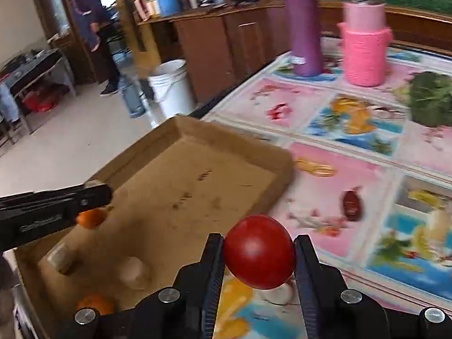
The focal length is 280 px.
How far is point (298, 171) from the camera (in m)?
0.324
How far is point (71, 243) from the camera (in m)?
0.285
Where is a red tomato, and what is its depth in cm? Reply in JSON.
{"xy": [259, 248], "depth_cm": 11.0}
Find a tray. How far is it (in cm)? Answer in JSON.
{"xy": [190, 177], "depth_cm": 33.9}
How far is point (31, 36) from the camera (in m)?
3.214
